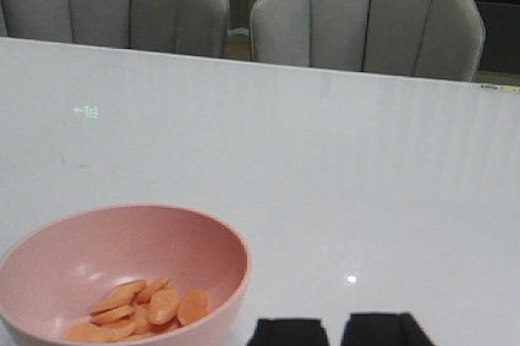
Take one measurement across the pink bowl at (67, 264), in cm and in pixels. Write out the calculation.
Physical size ≈ 12.7 cm
Opposite edges: (6, 325), (250, 264)
Size in the image = √((250 − 6)² + (325 − 264)²) = 252 px
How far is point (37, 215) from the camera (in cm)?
48.2
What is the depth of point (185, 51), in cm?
132.2
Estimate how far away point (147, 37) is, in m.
1.371
